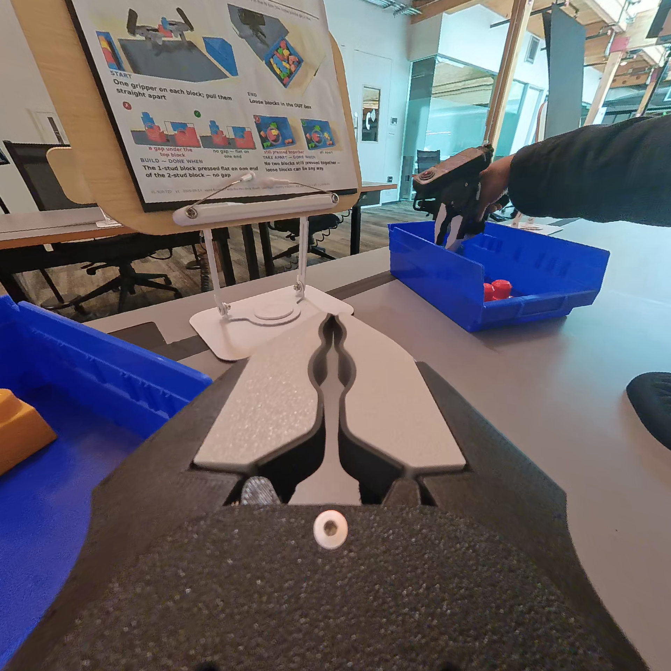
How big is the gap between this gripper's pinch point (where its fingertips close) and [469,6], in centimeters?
701.8

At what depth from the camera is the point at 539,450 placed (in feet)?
0.798

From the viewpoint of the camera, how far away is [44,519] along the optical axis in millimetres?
197

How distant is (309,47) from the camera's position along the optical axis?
0.363m

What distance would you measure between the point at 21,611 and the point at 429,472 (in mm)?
250

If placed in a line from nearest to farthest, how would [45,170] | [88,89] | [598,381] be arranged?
[88,89] < [598,381] < [45,170]

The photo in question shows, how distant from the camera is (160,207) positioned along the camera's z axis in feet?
0.956

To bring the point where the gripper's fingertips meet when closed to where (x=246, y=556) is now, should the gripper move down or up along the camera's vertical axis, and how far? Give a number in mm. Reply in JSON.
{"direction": "down", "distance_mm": 45}

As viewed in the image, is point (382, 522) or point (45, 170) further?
point (45, 170)

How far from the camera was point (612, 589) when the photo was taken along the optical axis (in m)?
0.165

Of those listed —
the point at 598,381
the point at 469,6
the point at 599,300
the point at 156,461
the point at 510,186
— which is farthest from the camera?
the point at 469,6

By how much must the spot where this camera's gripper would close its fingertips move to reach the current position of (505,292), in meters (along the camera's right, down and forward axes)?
(0.248, -0.053, 0.266)

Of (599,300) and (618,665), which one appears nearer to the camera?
(618,665)

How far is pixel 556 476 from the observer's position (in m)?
0.224

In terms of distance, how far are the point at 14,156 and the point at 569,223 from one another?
9.456 feet

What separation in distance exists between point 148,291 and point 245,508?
2.726m

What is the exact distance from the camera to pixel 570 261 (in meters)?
0.442

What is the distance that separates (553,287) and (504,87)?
567.5cm

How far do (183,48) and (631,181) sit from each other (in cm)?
52.1

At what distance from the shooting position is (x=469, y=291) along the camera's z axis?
15.06 inches

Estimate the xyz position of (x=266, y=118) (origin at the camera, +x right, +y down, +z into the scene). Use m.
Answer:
(-0.084, -0.264, 0.343)

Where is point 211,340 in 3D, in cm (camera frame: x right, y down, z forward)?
(-17.1, 0.7, 38.9)

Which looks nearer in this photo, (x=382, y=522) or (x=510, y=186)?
(x=382, y=522)

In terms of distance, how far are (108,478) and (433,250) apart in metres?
0.461

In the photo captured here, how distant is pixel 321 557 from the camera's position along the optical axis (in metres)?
0.046

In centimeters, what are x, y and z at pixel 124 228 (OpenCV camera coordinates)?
(-92.3, -47.0, 123.4)

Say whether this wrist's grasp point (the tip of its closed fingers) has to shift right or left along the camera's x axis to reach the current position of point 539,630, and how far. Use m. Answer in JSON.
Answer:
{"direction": "right", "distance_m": 0.029}
